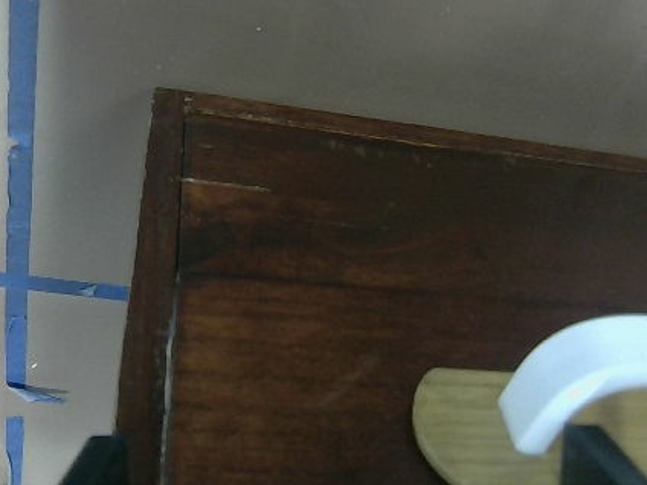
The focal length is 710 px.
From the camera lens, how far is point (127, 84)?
0.27 metres

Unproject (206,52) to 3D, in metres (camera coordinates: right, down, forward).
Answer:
(-0.044, -0.072, 0.263)

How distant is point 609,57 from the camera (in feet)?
0.96

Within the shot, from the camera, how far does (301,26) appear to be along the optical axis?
26.3 centimetres

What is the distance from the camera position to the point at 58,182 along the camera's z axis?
0.29 metres

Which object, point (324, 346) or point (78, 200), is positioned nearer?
point (324, 346)

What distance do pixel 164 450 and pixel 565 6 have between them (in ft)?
0.72

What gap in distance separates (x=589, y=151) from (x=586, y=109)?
0.02 meters

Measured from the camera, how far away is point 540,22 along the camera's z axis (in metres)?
0.28

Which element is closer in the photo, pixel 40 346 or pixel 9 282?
pixel 9 282

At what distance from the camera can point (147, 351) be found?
18.0 cm

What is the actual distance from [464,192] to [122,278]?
16.0 centimetres

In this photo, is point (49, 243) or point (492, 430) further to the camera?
point (49, 243)

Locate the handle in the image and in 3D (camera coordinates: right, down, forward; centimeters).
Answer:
(632, 362), at (7.3, 2.8, 17.4)

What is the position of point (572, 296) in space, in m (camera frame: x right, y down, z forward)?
(0.080, 0.017, 0.235)

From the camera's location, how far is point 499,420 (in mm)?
193

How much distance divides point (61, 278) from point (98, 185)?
2.10 inches

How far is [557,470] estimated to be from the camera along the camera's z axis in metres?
0.19
